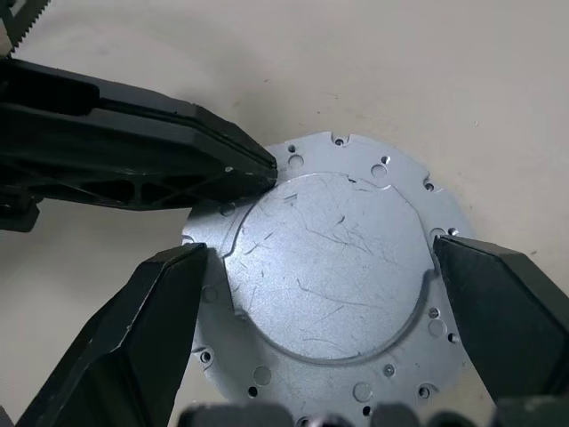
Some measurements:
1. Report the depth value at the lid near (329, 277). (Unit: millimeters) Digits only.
96
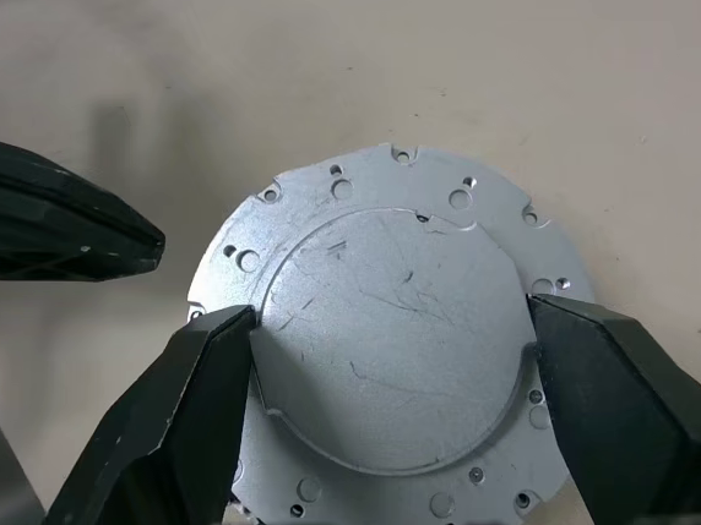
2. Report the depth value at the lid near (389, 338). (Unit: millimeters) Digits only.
96
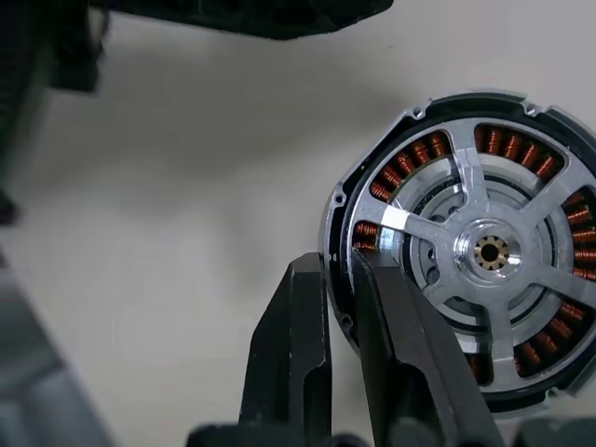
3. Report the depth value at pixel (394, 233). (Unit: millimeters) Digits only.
102
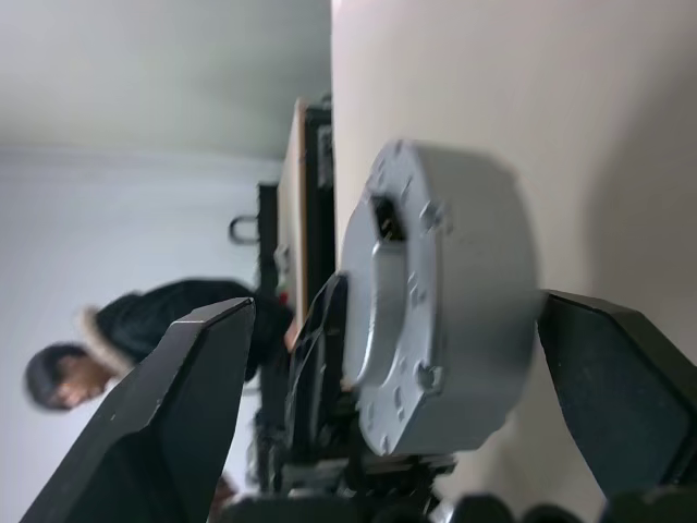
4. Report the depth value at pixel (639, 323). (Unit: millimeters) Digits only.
75
